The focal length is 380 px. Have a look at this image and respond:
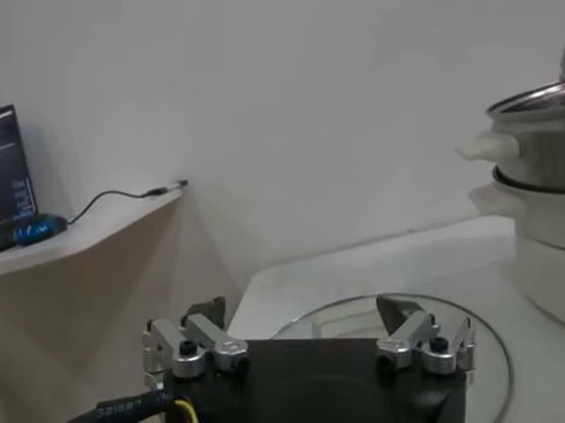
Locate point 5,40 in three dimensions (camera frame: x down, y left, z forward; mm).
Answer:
(-346, 563, 759)

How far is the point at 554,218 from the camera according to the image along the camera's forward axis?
33.5 cm

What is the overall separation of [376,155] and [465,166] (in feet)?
0.52

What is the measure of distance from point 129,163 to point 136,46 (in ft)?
0.75

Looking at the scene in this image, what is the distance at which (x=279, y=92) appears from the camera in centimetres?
70.4

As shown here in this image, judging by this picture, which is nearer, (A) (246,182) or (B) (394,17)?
(B) (394,17)

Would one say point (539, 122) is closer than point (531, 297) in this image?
Yes

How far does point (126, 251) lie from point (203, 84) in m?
0.40

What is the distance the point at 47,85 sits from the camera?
30.28 inches

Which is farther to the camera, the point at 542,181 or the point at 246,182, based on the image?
the point at 246,182

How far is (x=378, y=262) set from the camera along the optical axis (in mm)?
634

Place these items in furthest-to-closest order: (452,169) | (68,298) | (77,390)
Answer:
(77,390) > (68,298) > (452,169)

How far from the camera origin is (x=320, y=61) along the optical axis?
0.68 metres

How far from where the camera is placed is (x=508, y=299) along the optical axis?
0.44m

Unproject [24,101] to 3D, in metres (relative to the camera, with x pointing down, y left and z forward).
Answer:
(-0.230, 0.542, 0.786)

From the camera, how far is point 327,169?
72.5 cm

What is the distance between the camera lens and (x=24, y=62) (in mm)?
764

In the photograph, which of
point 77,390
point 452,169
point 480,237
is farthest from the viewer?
point 77,390

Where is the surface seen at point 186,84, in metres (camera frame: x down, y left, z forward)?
(-0.244, 0.184, 0.726)

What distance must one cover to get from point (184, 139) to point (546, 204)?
2.015 ft

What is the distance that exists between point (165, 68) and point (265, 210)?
0.34 metres

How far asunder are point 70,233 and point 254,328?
302mm

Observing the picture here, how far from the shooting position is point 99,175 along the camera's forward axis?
800mm
